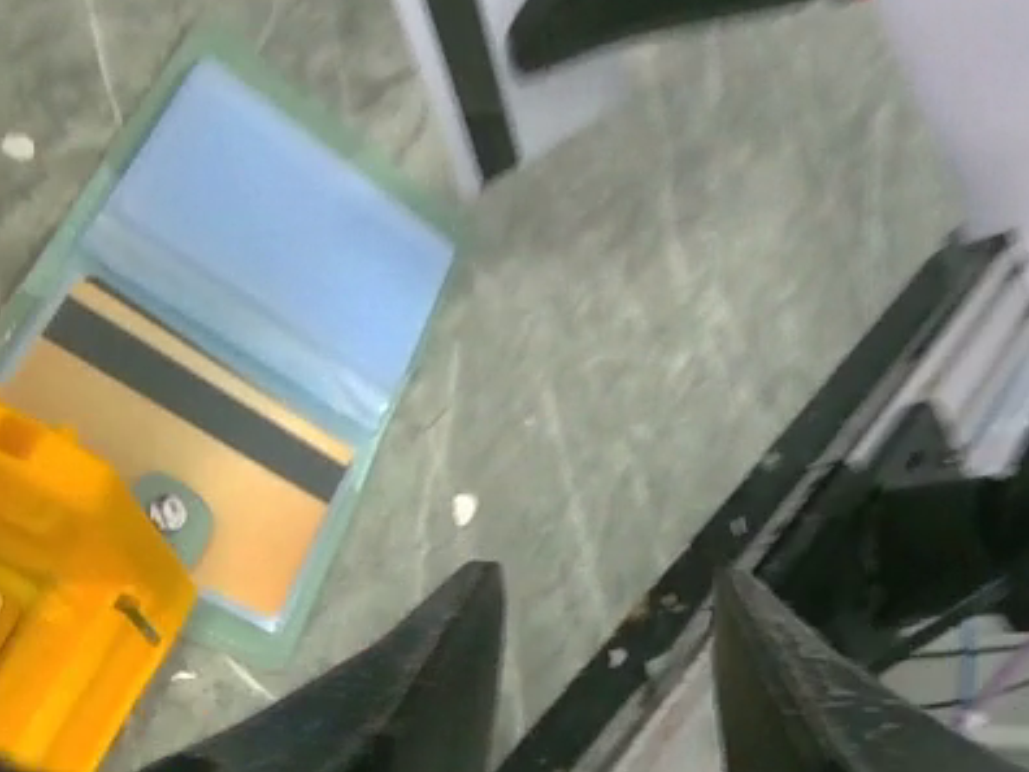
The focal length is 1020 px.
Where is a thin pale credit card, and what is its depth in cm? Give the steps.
Pixel: (146, 401)
Edges: (27, 354), (314, 542)
Apparent size = √((314 - 27)² + (542 - 354)²) = 343 px
Physical size ≈ 8.6 cm
Depth = focal length · physical size / apparent size = 1020 · 8.6 / 343 = 25.6 cm
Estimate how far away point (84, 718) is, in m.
0.210
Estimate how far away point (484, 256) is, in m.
0.357
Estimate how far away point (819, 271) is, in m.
0.505
